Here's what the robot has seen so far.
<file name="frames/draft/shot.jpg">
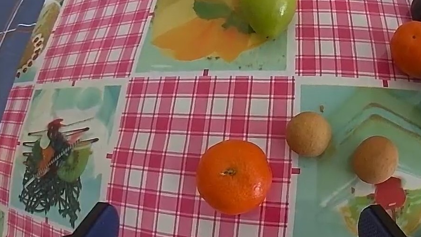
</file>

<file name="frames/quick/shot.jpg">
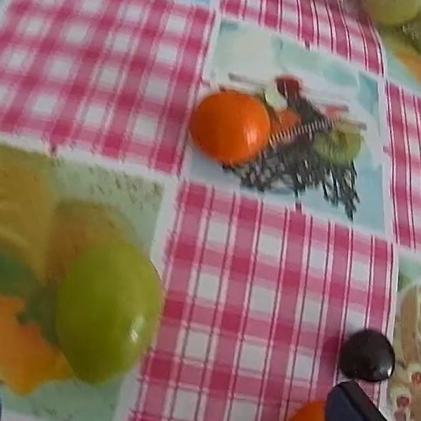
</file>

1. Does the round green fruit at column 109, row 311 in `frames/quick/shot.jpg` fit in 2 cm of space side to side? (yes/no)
no
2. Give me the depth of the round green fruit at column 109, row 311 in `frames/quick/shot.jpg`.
The range from the camera to the round green fruit at column 109, row 311 in `frames/quick/shot.jpg` is 14.8 cm.
